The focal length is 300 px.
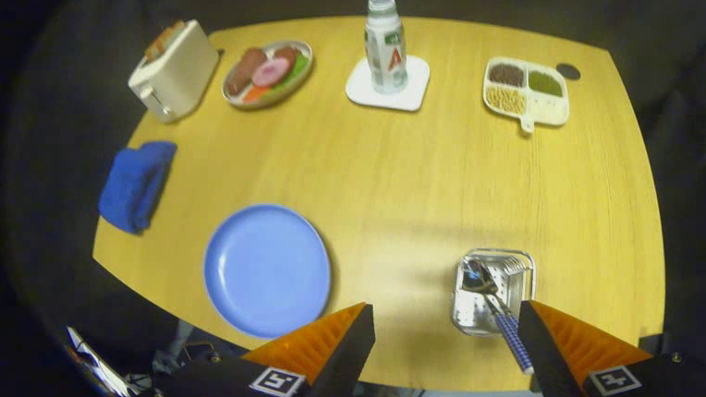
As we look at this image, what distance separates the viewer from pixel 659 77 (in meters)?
0.362

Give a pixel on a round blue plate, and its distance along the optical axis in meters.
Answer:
[266, 270], 0.409 meters

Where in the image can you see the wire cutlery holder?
(492, 290)

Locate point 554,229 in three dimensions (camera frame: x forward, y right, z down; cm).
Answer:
(35.1, 27.6, 5.3)

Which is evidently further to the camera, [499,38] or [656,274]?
[499,38]

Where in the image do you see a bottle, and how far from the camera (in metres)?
(385, 44), 0.390 metres

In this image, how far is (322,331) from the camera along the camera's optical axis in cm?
11.7

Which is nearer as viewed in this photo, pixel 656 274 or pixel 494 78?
pixel 656 274

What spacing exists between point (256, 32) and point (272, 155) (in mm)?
495

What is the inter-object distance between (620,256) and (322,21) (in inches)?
33.17

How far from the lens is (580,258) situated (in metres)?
0.327

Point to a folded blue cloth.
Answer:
[135, 186]

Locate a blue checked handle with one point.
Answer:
(515, 340)

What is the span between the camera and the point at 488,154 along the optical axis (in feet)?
1.343

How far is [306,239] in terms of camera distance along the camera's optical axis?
1.325ft

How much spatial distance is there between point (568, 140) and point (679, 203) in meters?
0.287

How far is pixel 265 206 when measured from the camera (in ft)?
1.378

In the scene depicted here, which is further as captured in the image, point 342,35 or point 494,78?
point 342,35

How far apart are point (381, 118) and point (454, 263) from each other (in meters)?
0.278

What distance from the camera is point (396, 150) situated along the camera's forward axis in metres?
0.441

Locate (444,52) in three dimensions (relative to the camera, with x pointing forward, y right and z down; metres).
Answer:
(0.507, 0.156, -0.329)

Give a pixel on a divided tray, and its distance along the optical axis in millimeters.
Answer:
(527, 91), 422 millimeters

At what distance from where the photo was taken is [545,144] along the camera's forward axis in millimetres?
396
